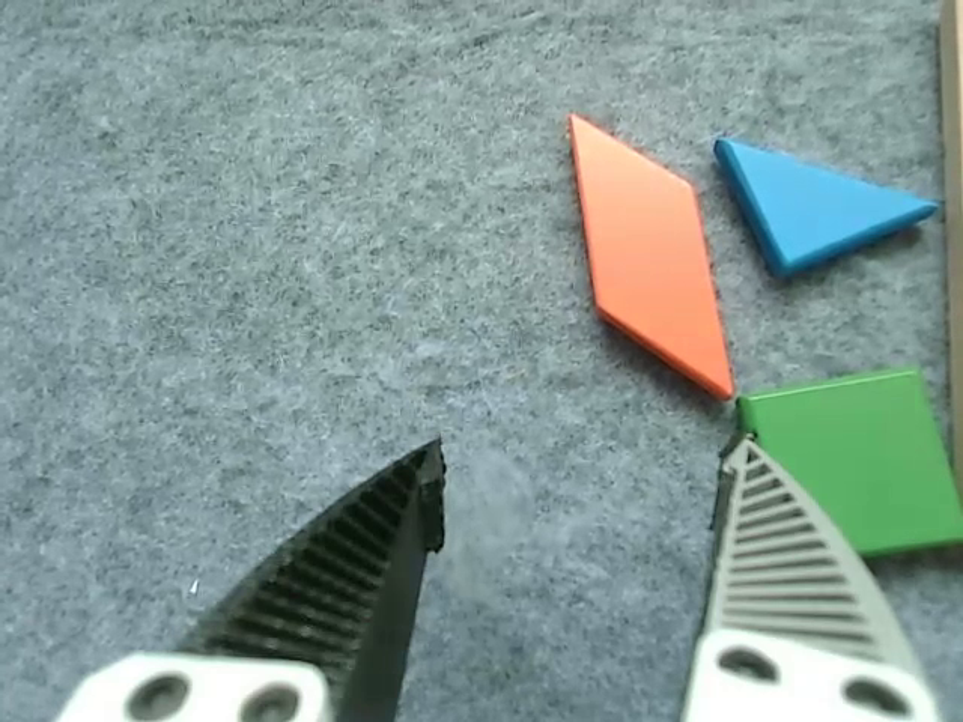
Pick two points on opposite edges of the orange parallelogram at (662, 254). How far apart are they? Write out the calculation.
Real size ≈ 2.5 cm
Endpoints: (590, 269), (705, 246)
Size in pixels = sqrt((705 - 590)^2 + (269 - 246)^2) = 117 px
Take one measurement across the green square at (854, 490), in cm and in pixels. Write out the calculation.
Real size ≈ 3.4 cm
Endpoints: (834, 380), (867, 556)
Size in pixels = sqrt((867 - 834)^2 + (556 - 380)^2) = 179 px
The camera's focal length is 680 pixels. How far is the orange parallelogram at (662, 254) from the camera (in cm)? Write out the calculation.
Depth = focal length * real size / size in pixels = 680 * 2.5 / 117 = 14.5 cm
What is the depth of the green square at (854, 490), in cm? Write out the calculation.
Depth = focal length * real size / size in pixels = 680 * 3.4 / 179 = 12.9 cm
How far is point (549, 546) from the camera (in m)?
0.149
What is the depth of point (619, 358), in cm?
15.5
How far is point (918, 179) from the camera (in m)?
0.150
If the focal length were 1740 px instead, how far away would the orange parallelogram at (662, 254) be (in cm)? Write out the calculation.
Depth = focal length * real size / size in pixels = 1740 * 2.5 / 117 = 37.2 cm
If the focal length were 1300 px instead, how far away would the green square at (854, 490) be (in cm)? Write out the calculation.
Depth = focal length * real size / size in pixels = 1300 * 3.4 / 179 = 24.7 cm
